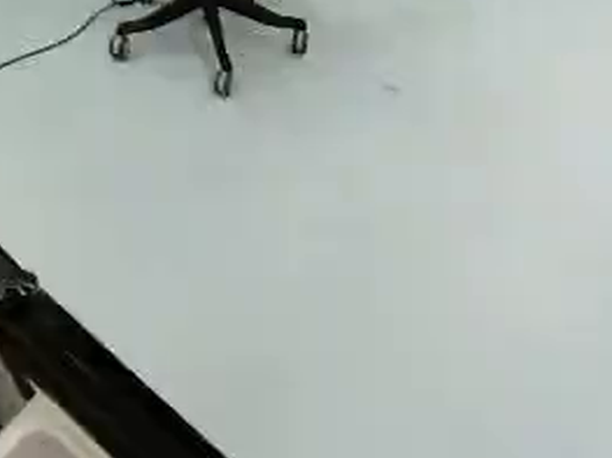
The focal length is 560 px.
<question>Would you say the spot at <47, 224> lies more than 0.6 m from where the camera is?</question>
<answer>Yes.</answer>
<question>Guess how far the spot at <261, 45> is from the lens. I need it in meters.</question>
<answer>2.16</answer>
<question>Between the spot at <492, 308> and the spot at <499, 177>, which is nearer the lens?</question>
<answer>spot at <492, 308></answer>
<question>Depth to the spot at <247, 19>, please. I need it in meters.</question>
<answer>2.25</answer>
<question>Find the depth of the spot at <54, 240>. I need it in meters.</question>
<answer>1.39</answer>
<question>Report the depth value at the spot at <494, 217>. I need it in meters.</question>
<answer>1.69</answer>
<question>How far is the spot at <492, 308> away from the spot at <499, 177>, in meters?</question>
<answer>0.52</answer>
